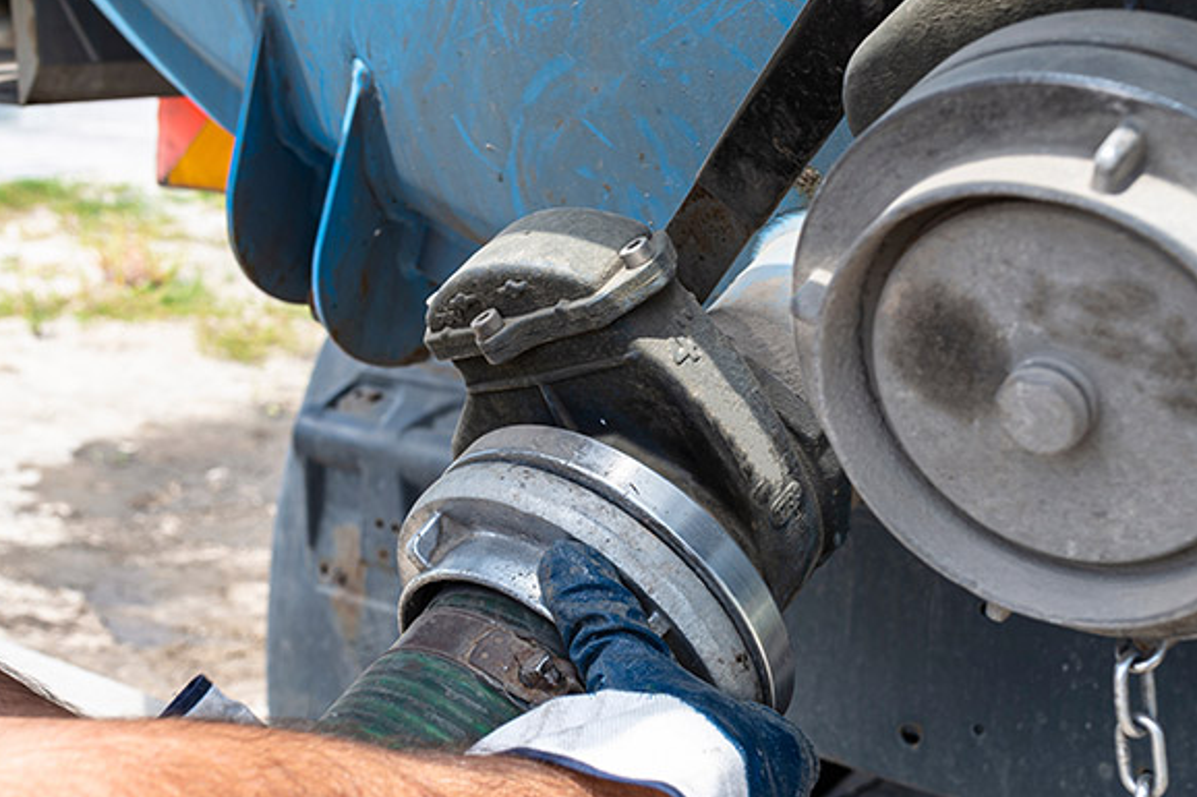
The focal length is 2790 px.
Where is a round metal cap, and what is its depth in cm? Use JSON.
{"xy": [1123, 328], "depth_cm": 90.0}
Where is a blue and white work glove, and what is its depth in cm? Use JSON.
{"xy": [674, 758], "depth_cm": 99.4}
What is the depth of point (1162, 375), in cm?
89.9
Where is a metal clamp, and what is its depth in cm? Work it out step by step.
Pixel: (605, 518)
Endpoints: (435, 481), (783, 626)
Span in the image = √((783 - 435)² + (626 - 481)²) = 377 px
Physical span ≈ 14.6 cm
Depth = focal length · physical span / span in the image = 2790 · 14.6 / 377 = 108.0 cm
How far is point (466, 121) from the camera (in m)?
1.238
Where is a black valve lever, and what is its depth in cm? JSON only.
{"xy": [785, 112], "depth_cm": 108.5}
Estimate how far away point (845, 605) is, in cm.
133.9
